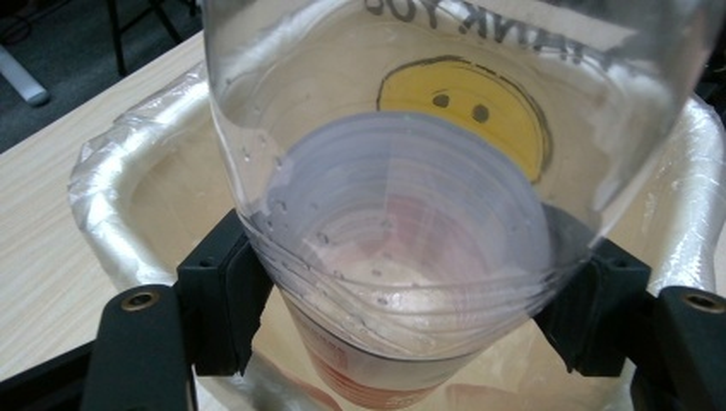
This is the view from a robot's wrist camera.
> What depth does the camera see the surface at (52, 148) at? Answer in a sentence.
In camera coordinates, the surface at (52, 148) has a depth of 32.6 centimetres.
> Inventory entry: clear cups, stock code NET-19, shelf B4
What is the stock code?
The stock code is NET-19.
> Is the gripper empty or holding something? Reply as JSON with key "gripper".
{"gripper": "holding something"}
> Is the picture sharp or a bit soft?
A bit soft
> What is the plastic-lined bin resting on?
A light wooden table
